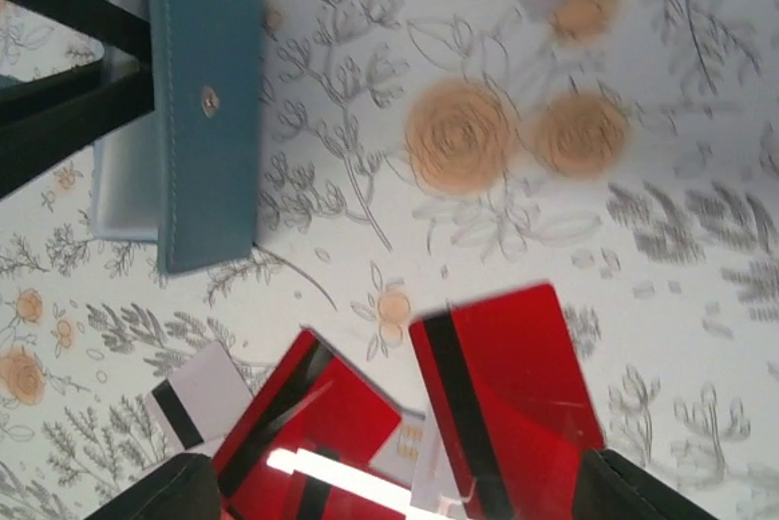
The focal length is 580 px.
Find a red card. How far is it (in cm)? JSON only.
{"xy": [503, 381], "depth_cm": 20.1}
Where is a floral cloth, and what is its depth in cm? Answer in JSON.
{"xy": [673, 149], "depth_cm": 17.6}
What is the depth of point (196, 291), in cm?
25.0
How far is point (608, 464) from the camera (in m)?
0.085
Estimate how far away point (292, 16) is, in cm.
22.0
